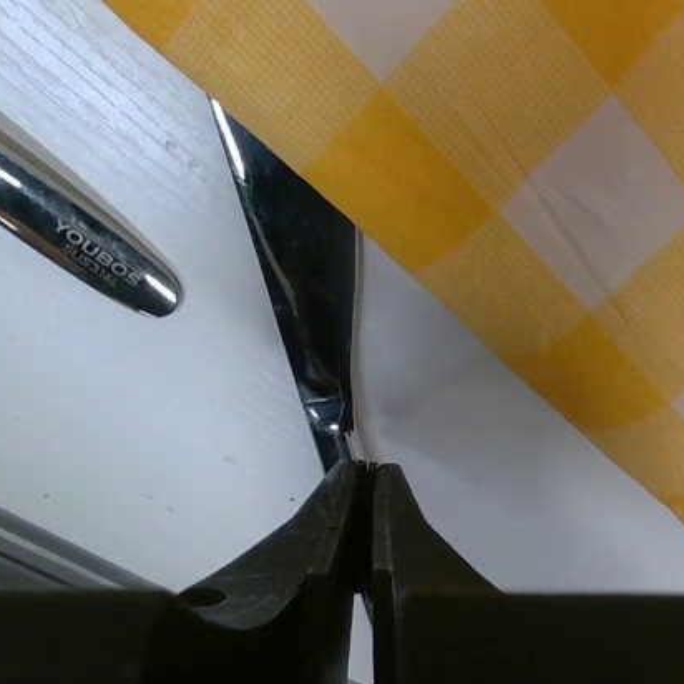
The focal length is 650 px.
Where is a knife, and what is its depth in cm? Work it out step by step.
Position in the image: (293, 274)
Endpoints: (267, 287), (356, 259)
Size in pixels = sqrt((356 - 267)**2 + (287 - 259)**2) = 93 px
Actual size ~ 2.0 cm
Distance = focal length * actual size / size in pixels = 650 * 2.0 / 93 = 14.0 cm
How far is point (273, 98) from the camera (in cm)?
9.8
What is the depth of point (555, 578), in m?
0.20
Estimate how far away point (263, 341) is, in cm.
14.7
